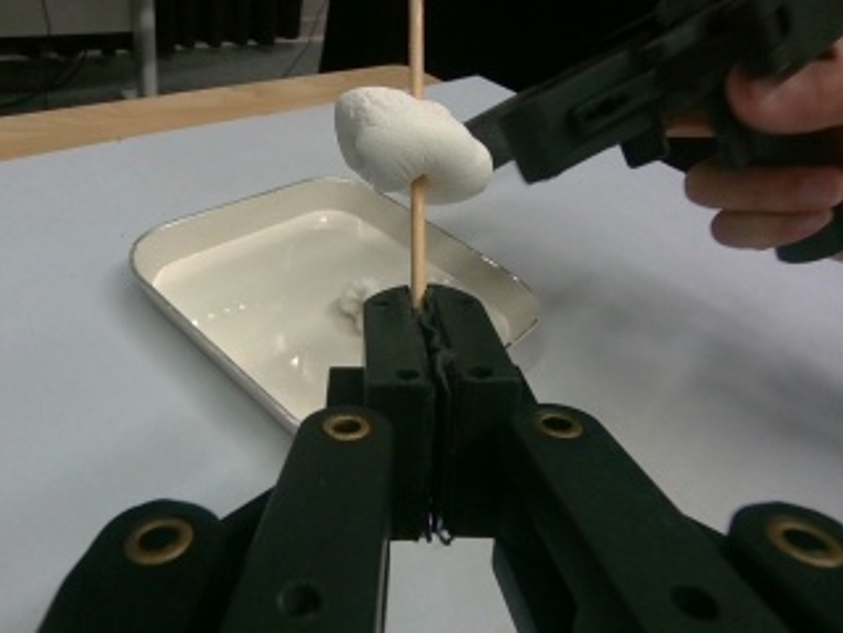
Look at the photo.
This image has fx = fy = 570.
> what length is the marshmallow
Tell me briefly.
Looks like 0.026 m.
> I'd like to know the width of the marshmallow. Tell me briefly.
About 0.014 m, judging by the image.
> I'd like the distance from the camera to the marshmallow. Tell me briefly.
Depth: 0.087 m.
